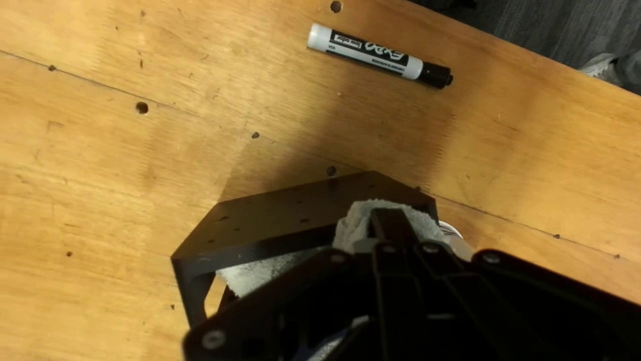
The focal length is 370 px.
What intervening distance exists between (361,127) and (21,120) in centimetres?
26.5

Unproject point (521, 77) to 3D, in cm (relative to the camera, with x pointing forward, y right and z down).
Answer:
(31.7, 17.2, -9.1)

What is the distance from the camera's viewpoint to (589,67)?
1.202 metres

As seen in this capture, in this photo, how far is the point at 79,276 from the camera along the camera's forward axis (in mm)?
303

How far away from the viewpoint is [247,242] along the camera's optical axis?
0.183 metres

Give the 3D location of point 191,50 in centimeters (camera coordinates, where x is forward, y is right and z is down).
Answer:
(28.7, -10.2, -10.3)

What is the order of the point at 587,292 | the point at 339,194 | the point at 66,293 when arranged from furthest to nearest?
1. the point at 66,293
2. the point at 339,194
3. the point at 587,292

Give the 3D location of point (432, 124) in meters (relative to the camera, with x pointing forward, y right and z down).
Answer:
(0.315, 0.095, -0.050)

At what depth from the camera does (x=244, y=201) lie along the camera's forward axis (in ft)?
0.944

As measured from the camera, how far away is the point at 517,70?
0.315m

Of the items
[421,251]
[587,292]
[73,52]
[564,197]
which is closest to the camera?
[587,292]

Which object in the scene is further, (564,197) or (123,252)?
(564,197)

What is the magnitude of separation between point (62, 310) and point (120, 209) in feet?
0.325

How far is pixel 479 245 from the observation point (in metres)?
0.337

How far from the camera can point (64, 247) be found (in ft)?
0.980

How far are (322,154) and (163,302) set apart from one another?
0.609 feet

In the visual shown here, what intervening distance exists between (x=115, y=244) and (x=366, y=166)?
0.219m

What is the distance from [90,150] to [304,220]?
197mm

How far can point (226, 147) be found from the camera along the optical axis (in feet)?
0.985

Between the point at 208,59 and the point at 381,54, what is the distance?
0.445 feet

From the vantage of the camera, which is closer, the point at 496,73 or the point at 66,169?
the point at 66,169

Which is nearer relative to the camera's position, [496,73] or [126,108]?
[126,108]

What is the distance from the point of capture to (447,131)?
31.7 centimetres
